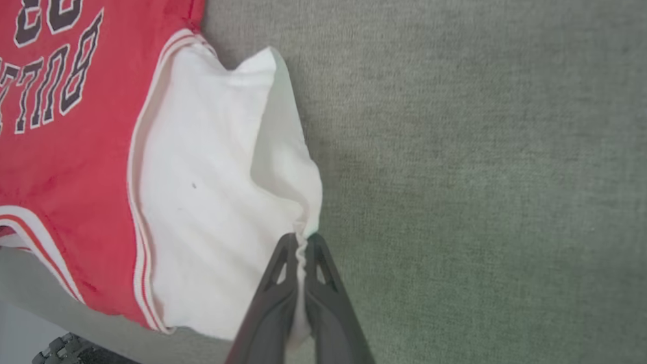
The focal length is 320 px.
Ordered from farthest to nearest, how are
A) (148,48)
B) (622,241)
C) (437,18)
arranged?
(148,48)
(437,18)
(622,241)

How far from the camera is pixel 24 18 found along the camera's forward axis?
22.7cm

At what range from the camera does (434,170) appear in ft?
0.448

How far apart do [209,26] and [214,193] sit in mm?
101

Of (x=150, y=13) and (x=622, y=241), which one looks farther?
(x=150, y=13)

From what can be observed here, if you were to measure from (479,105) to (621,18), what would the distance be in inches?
2.33

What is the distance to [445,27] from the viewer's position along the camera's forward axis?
0.142m

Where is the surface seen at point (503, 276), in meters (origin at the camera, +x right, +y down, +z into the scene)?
(0.069, 0.036, 0.127)

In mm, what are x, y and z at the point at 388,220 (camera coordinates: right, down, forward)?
(28, 16, 141)

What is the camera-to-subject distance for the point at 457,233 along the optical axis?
5.23 inches

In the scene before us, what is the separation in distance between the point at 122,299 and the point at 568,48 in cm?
23.8

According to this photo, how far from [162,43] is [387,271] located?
16.5cm

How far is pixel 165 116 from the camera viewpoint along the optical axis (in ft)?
0.529

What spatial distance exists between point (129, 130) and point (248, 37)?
0.281 feet

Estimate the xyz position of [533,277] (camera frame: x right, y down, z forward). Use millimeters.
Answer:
(78, 36, 124)

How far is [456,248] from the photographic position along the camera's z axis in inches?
5.22

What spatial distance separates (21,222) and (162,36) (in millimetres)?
158

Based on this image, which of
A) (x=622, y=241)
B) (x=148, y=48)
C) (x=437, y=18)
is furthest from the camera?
(x=148, y=48)

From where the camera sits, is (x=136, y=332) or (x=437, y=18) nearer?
(x=437, y=18)

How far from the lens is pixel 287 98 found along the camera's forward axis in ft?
0.465

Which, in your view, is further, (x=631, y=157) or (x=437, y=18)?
(x=437, y=18)

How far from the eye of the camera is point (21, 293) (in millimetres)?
247

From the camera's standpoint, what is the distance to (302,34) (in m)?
0.160
